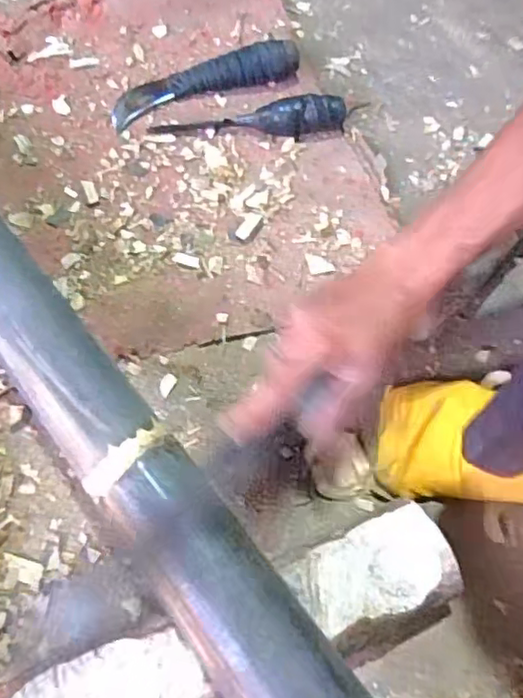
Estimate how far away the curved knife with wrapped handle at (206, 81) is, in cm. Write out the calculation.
Edges: (112, 111), (298, 54)
True span across the line of sight: about 20.9 cm
Span in the image = sqrt((298 - 112)^2 + (111 - 54)^2) = 195 px
Focal length: about 620 px
Depth = focal length * true span / span in the image = 620 * 20.9 / 195 = 66.5 cm
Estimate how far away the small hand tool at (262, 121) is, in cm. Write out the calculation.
Edges: (147, 135), (345, 100)
True span across the line of sight: about 20.7 cm
Span in the image = sqrt((345 - 147)^2 + (135 - 100)^2) = 201 px
Depth = focal length * true span / span in the image = 620 * 20.7 / 201 = 63.9 cm
